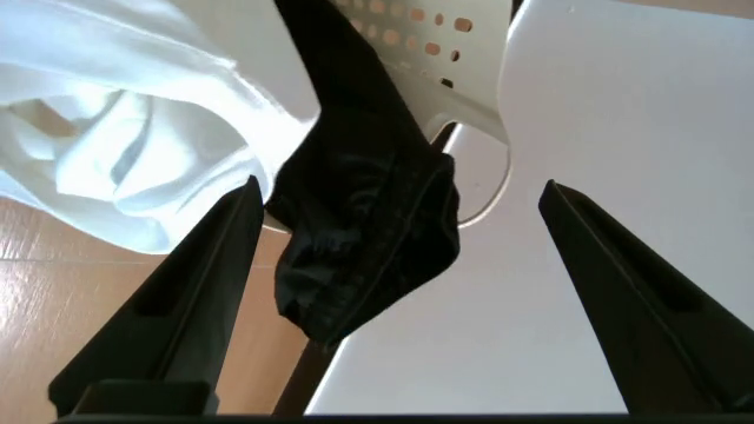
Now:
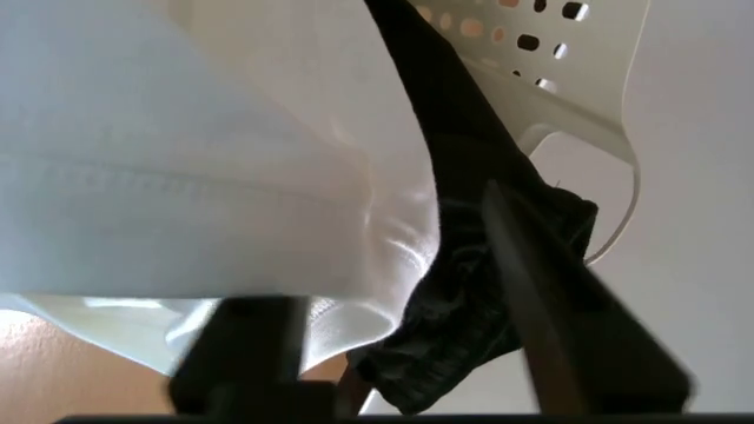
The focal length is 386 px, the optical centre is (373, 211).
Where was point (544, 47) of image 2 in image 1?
[444, 53]
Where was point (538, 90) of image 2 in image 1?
[440, 86]
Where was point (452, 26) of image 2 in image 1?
[377, 35]
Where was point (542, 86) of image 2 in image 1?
[442, 83]
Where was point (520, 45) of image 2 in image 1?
[426, 51]
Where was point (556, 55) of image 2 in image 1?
[452, 59]
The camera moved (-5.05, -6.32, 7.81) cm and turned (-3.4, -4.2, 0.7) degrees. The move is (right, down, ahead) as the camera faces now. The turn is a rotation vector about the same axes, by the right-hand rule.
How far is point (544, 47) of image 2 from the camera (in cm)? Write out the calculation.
Match in image 1: (444, 53)
Lens distortion: small
Corrected for the turn = (444, 53) rotated by (3.4, 4.2, -0.7) degrees = (474, 22)
Disparity in x = 474 - 544 = -70 px
Pixels from centre = 474 - 373 = 101 px
Depth = (focal length * move right - pixels from centre * move ahead) / disparity = (386 * (-5.05) - 101 * 7.81) / (-70) = (-1949.3 - 788.81) / (-70) = -2738.11 / (-70) = 39.1 cm
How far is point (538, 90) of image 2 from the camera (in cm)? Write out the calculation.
Match in image 1: (440, 86)
Lens distortion: small
Corrected for the turn = (440, 86) rotated by (3.4, 4.2, -0.7) degrees = (470, 57)
Disparity in x = 470 - 538 = -68 px
Pixels from centre = 470 - 373 = 97 px
Depth = (focal length * move right - pixels from centre * move ahead) / disparity = (386 * (-5.05) - 97 * 7.81) / (-68) = (-1949.3 - 757.57) / (-68) = -2706.87 / (-68) = 39.8 cm
